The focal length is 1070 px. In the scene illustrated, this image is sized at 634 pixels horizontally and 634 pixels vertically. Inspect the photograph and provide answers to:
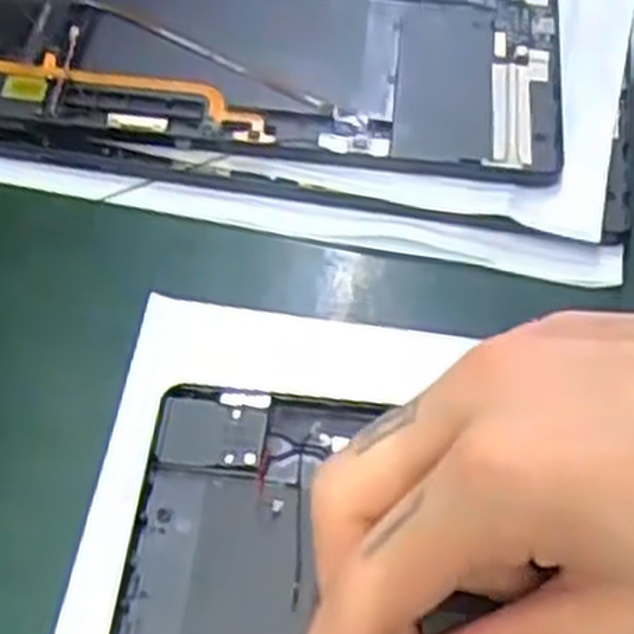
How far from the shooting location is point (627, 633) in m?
0.215

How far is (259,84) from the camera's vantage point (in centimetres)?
37.5

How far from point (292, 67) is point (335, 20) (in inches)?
1.35

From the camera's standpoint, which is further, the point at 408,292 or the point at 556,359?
the point at 408,292

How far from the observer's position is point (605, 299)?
1.108 feet

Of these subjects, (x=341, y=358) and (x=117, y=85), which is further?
(x=117, y=85)

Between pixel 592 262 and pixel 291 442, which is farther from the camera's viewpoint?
pixel 592 262

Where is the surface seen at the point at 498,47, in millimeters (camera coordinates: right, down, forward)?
(66, -98, 392)

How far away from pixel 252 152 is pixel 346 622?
6.99 inches

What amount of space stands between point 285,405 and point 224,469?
0.026m

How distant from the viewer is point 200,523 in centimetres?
28.5

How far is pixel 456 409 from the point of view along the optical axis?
0.227 m

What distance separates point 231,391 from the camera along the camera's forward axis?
30.4 centimetres

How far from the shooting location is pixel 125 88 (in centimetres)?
36.6

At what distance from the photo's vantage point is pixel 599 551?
0.679 feet

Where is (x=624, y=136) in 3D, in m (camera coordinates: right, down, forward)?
(0.109, -0.064, 0.379)

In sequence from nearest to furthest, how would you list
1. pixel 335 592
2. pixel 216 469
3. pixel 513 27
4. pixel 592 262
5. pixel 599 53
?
pixel 335 592 → pixel 216 469 → pixel 592 262 → pixel 513 27 → pixel 599 53

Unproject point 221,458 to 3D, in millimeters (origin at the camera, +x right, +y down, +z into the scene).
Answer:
(-26, 39, 294)

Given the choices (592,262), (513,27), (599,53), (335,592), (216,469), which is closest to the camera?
(335,592)

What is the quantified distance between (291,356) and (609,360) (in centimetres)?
11.2

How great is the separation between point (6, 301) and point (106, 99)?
0.079 meters

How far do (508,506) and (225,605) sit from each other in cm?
9.9

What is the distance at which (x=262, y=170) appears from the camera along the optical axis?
35.5 cm
